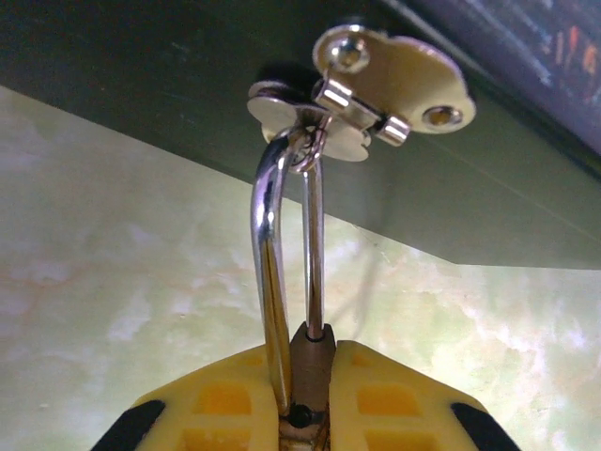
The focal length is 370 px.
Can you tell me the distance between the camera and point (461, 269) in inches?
6.47

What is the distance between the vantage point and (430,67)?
0.135 feet

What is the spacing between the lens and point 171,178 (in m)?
0.113

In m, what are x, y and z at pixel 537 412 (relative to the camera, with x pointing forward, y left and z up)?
(0.181, -0.117, -0.093)

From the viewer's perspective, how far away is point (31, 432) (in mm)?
93

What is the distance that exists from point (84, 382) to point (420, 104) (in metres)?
0.107

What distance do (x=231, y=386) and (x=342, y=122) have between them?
0.052 meters

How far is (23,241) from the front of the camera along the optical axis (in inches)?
3.75

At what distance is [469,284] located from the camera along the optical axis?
6.52 inches

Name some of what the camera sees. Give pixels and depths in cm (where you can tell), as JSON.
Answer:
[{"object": "padlock", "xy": [311, 355], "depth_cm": 8.0}, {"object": "clasp", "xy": [394, 80]}]

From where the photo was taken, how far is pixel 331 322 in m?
0.134

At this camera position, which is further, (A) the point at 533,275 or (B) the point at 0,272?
(A) the point at 533,275

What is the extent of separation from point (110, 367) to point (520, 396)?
0.593 ft

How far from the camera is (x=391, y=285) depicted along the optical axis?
0.146 metres

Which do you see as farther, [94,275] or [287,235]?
[287,235]

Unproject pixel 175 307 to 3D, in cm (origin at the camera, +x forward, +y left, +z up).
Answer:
(11.0, 3.8, -2.5)

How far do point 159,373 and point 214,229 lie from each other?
45mm

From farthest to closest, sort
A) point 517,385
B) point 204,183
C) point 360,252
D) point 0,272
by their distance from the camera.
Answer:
point 517,385 → point 360,252 → point 204,183 → point 0,272
